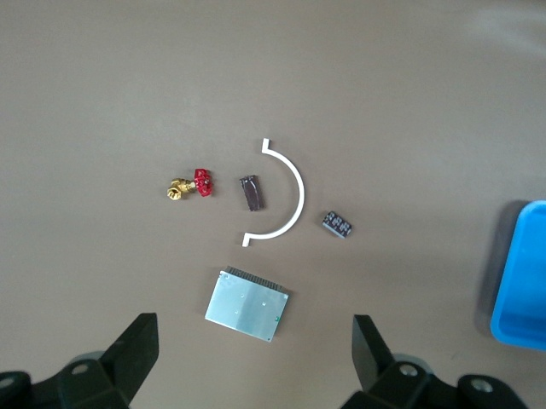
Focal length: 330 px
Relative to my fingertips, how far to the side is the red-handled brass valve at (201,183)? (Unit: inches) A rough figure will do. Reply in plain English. The lateral move that lines the hand up with the red-handled brass valve at (201,183) is 5 inches to the left.
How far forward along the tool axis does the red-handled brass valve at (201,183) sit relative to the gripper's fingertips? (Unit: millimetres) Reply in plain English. Depth-wise, along the approach, the red-handled brass valve at (201,183) lies in front of the fingers by 415 millimetres.
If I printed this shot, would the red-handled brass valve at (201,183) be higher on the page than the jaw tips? Yes.
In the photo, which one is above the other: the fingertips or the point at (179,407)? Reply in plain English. The fingertips appear above the point at (179,407) in the photo.
